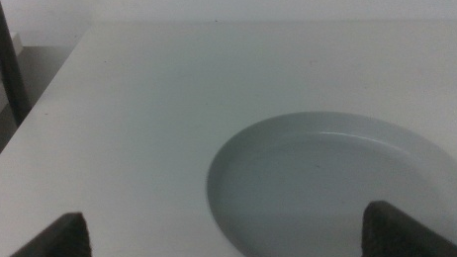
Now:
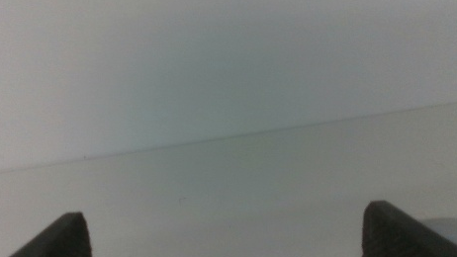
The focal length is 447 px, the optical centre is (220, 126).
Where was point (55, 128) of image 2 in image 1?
out of view
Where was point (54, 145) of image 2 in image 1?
[189, 2]
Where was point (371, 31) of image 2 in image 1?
out of view
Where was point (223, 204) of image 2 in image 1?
[360, 69]
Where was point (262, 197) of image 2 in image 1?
[407, 69]
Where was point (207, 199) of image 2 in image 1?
[342, 64]
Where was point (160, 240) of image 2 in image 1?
[289, 87]
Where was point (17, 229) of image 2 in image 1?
[148, 62]
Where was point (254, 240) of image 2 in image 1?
[395, 101]
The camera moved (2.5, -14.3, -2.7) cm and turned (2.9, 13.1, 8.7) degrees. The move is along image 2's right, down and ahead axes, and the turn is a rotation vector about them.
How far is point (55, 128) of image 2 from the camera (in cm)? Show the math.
Same point in image 1: out of view, so can't triangulate
Depth by eye: about 58.9 cm
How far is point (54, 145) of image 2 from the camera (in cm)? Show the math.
Same point in image 1: (189, 2)
Lens distortion: small
Corrected for the turn = (189, 2) rotated by (-2.9, -13.1, -8.7) degrees = (66, 35)
Parallax in y = 35 - 145 = -110 px
Pixels from centre = 35 - 126 = -91 px
Depth = (focal length * move down - pixels from centre * move ahead) / parallax = (447 * (-14.3) - (-91) * (-2.7)) / (-110) = (-6392.1 - 245.7) / (-110) = -6637.8 / (-110) = 60.3 cm
